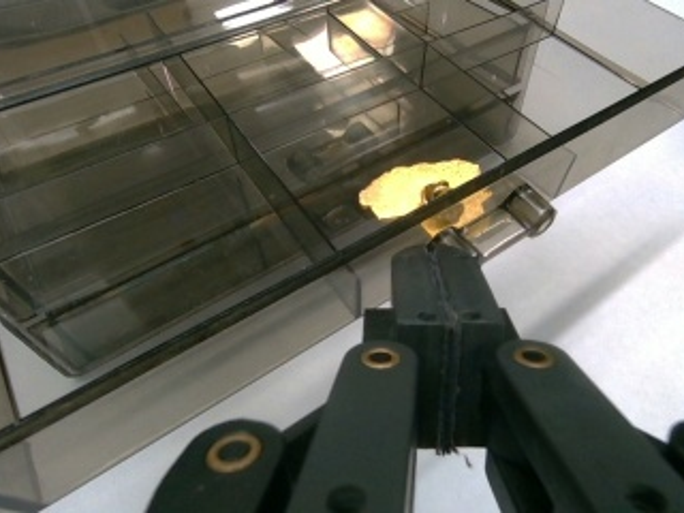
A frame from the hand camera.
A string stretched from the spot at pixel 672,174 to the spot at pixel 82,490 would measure 301mm.
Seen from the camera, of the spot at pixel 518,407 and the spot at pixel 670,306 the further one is the spot at pixel 670,306.
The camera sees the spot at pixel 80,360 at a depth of 177mm.
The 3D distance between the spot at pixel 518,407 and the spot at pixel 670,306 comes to 170mm.
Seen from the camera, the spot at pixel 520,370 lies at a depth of 67mm.
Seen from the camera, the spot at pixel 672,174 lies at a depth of 235mm.
